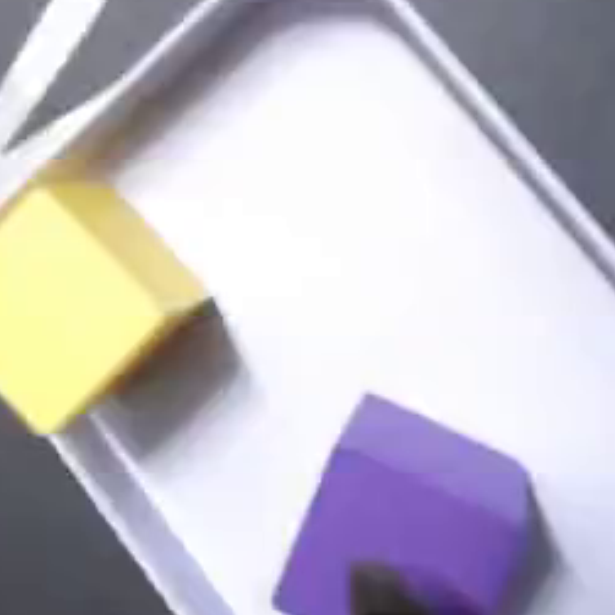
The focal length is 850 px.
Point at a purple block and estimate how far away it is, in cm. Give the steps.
Position in the image: (415, 520)
Opposite edges: (312, 498), (512, 589)
Size in pixels = sqrt((512 - 312)^2 + (589 - 498)^2) = 220 px
True size: about 2.9 cm
Depth = focal length * true size / size in pixels = 850 * 2.9 / 220 = 11.2 cm
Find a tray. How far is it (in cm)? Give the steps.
Position in the image: (488, 214)
Opposite edges: (156, 584), (594, 221)
Size in pixels = sqrt((594 - 156)^2 + (584 - 221)^2) = 569 px
True size: about 9.2 cm
Depth = focal length * true size / size in pixels = 850 * 9.2 / 569 = 13.7 cm
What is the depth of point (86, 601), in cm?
16.3
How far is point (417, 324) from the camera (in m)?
0.14
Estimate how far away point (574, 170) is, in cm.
13.1
